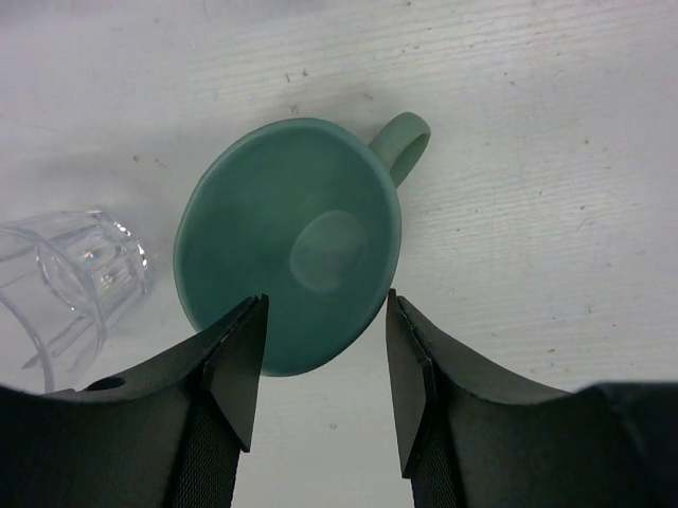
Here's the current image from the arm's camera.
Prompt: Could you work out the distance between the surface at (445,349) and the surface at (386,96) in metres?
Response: 0.134 m

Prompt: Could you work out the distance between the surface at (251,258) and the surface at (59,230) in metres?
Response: 0.124 m

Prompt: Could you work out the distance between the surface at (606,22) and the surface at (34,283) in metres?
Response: 0.318 m

